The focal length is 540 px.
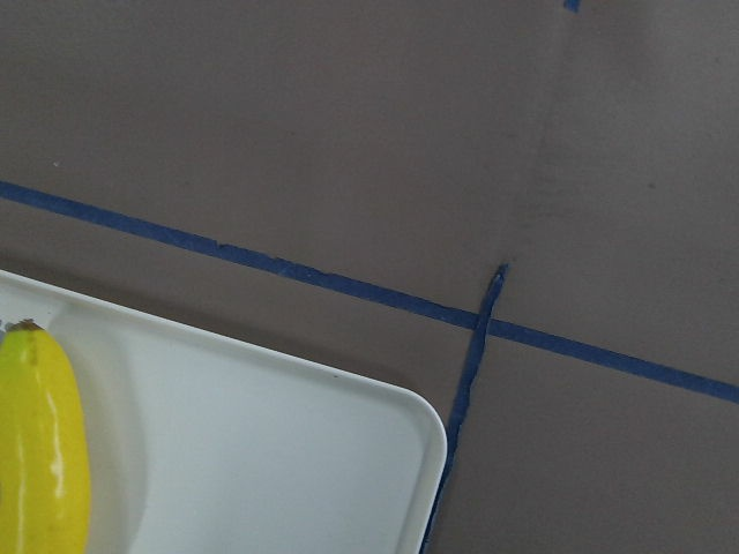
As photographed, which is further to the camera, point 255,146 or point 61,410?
point 255,146

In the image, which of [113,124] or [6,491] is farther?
[113,124]

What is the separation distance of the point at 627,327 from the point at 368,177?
182mm

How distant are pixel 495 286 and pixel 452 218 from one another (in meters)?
0.05

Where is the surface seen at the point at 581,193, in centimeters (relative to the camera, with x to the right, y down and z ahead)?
(13.0, -5.3, 33.0)

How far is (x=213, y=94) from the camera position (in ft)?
1.08

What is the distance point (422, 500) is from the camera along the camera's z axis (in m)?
0.31

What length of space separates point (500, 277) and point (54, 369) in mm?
257

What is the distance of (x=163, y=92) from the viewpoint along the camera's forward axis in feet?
1.08

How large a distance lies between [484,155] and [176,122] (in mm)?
190

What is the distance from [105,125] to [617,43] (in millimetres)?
322

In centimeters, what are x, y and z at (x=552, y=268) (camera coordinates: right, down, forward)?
(11.1, -0.7, 32.7)

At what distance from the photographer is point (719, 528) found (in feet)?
1.05

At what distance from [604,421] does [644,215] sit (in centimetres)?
12.9

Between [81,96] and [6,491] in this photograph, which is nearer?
[6,491]

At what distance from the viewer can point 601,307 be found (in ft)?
1.07

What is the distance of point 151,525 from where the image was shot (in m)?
0.31

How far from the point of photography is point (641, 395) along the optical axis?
0.32 meters

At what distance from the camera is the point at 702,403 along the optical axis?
12.76 inches

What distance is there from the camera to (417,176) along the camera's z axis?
0.33 m

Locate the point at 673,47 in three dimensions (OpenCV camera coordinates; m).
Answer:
(0.192, -0.147, 0.338)
